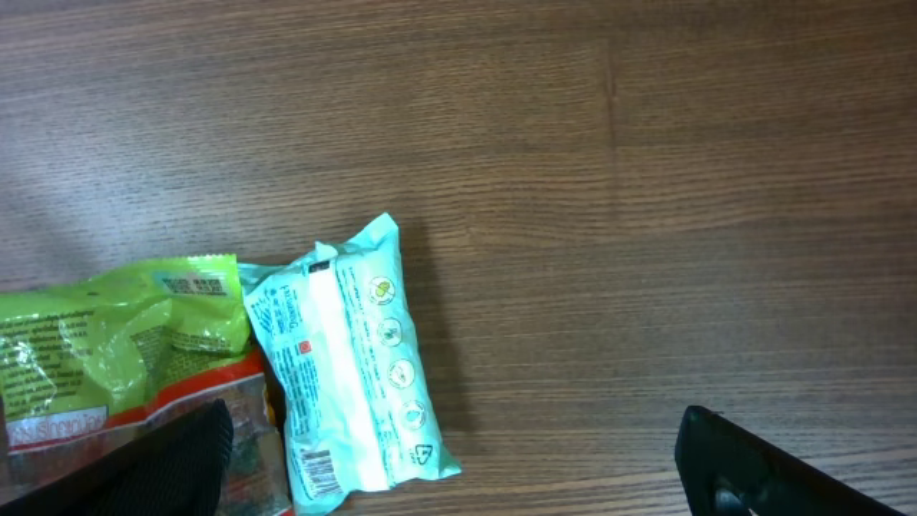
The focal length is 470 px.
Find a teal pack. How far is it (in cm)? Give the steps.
Location: (325, 303)
Edge pixels: (281, 383), (417, 347)
Apparent size = √((417 − 281)² + (383 − 347)²) = 141 px
Actual size ≈ 6.5 cm
Distance = focal length × actual size ÷ apparent size = 470 × 6.5 ÷ 141 = 21.7 cm
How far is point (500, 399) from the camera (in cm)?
23.3
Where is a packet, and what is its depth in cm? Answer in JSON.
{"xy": [125, 349], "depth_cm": 22.5}
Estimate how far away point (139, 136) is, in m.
0.240
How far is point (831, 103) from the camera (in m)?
0.231
